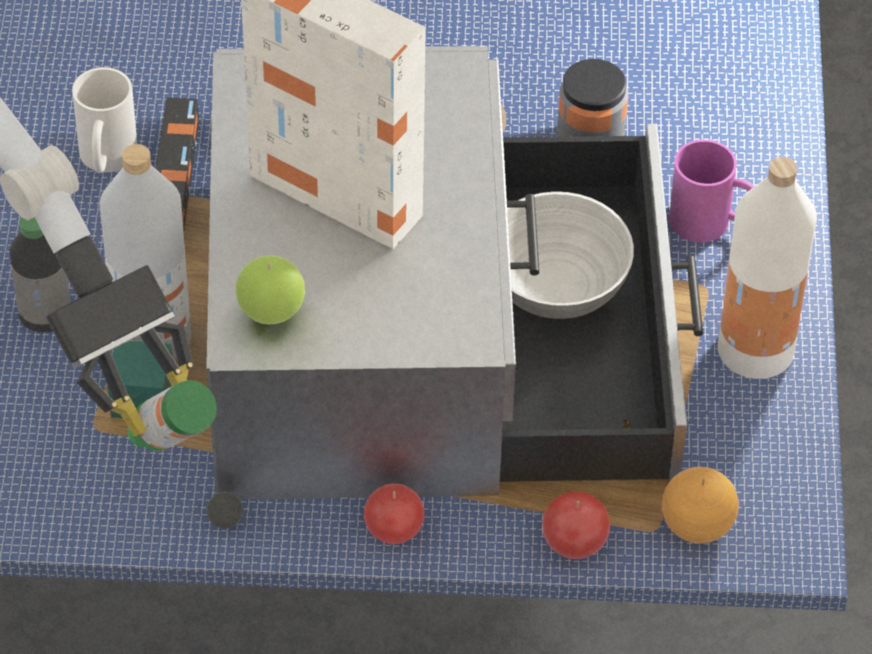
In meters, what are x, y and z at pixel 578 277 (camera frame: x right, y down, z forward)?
(0.164, -0.058, 3.616)

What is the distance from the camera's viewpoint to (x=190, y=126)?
3721 mm

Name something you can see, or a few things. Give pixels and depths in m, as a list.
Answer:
- bottle (175,416): 3.078 m

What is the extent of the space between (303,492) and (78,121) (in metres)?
0.57

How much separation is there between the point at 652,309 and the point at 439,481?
32.2 cm

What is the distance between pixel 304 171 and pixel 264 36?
0.19 metres

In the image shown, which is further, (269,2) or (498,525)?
(498,525)

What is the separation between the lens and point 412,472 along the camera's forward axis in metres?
3.40

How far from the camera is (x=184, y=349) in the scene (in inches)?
124.54

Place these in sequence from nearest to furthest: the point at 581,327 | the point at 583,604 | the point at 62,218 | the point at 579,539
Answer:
the point at 62,218 < the point at 579,539 < the point at 581,327 < the point at 583,604

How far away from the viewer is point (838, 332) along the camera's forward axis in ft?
15.35

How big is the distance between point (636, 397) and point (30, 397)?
0.68 metres

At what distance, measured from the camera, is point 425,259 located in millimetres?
3348

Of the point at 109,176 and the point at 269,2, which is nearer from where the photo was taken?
the point at 269,2

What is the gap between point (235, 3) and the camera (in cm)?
390.6

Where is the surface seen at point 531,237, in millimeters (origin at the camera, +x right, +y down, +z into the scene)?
(105, -98, 3440)

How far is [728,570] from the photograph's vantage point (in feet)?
11.09

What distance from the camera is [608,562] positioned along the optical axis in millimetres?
3384
